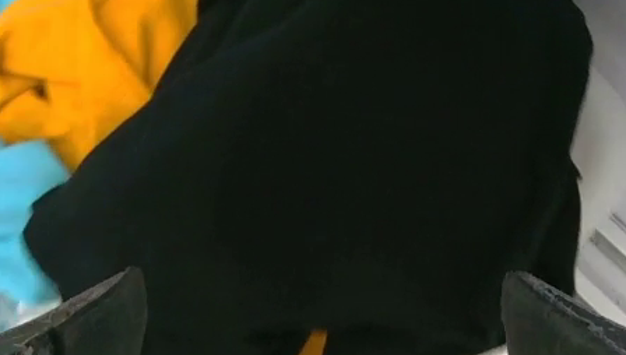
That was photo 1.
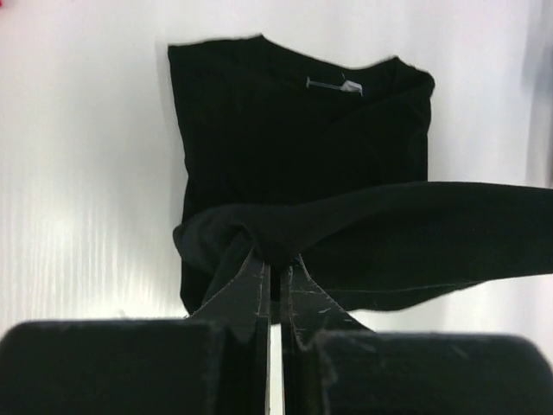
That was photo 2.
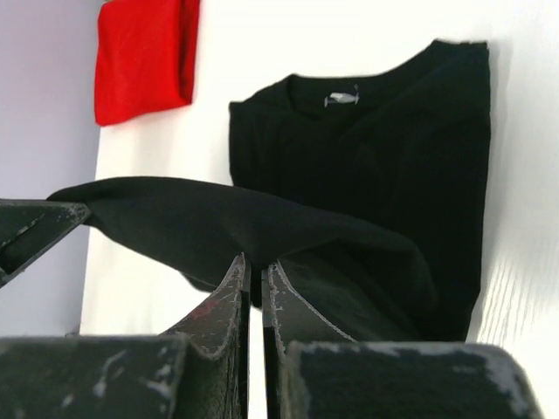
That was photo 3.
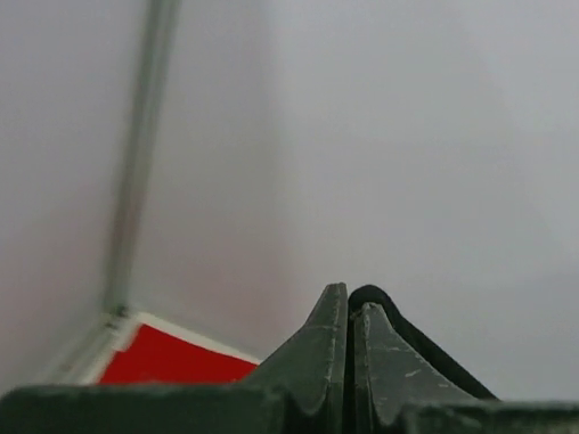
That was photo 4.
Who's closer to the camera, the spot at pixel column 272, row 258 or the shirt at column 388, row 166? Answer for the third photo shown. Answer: The spot at pixel column 272, row 258.
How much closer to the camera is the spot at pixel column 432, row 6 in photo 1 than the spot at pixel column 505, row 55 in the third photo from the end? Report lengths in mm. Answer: 288 mm.
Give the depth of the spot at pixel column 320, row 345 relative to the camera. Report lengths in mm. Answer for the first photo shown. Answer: 269 mm.
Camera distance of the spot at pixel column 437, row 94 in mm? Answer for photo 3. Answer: 292 mm.
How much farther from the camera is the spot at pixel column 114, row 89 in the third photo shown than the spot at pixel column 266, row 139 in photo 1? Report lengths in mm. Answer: 447 mm.
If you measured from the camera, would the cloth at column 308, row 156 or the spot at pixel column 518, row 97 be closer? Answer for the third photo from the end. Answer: The cloth at column 308, row 156.
